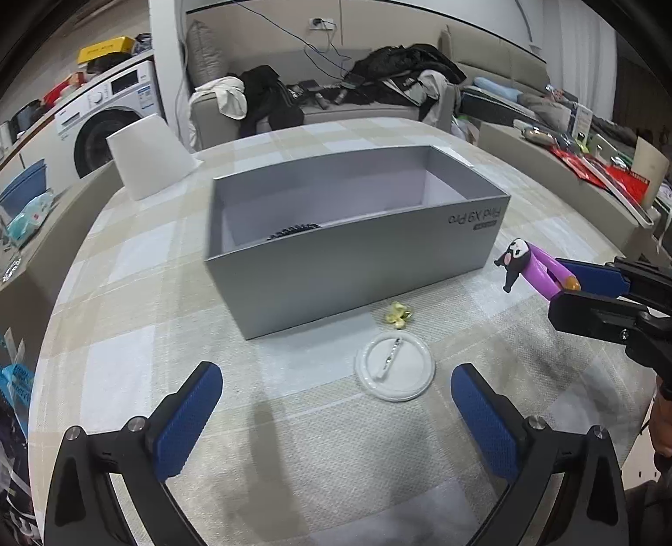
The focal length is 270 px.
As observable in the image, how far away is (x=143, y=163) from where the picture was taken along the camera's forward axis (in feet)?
0.977

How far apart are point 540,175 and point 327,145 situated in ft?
1.170

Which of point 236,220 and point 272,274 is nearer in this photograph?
point 272,274

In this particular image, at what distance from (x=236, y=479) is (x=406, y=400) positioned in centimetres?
9.4

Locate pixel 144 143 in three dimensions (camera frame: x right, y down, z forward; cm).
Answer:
(-27.5, -19.4, 28.4)

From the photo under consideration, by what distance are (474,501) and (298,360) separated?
0.120 m

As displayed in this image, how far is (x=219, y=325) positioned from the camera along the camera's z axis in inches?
6.25

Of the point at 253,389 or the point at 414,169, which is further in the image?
the point at 414,169

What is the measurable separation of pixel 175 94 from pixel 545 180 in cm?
143.5

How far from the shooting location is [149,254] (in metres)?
0.220

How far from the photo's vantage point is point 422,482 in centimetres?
9.0

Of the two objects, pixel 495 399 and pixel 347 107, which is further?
pixel 347 107

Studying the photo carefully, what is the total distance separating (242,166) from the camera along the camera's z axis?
0.357m

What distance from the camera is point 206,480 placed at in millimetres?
90

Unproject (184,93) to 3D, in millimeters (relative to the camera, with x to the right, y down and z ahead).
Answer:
(-716, -881, 927)

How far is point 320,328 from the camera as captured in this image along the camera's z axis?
15.5 cm

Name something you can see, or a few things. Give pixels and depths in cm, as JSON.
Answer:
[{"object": "silver clip", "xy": [390, 356], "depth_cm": 13.9}, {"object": "white cone-shaped shade", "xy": [146, 157], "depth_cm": 29.7}, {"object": "grey open box", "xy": [357, 242], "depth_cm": 12.8}, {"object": "small yellow ornament", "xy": [397, 315], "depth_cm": 15.5}, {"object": "small white dish", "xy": [411, 379], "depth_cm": 12.9}]

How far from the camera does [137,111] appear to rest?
83.0cm
